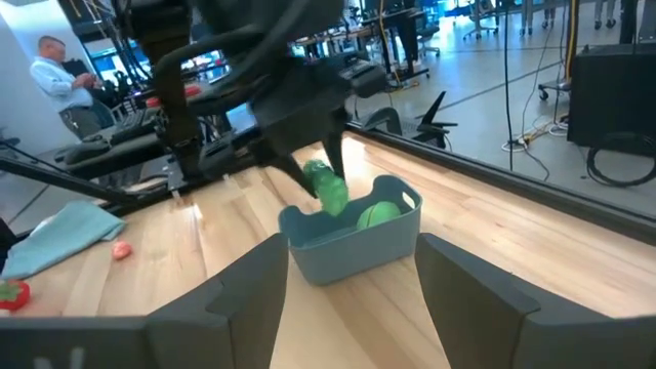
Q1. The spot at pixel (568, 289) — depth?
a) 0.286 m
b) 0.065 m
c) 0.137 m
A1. a)

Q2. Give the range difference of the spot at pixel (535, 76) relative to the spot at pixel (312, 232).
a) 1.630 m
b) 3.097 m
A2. b)

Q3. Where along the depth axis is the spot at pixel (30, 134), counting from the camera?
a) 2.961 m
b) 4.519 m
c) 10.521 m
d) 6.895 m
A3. b)

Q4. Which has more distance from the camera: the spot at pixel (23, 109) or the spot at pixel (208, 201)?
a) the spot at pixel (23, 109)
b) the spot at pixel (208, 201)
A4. a)

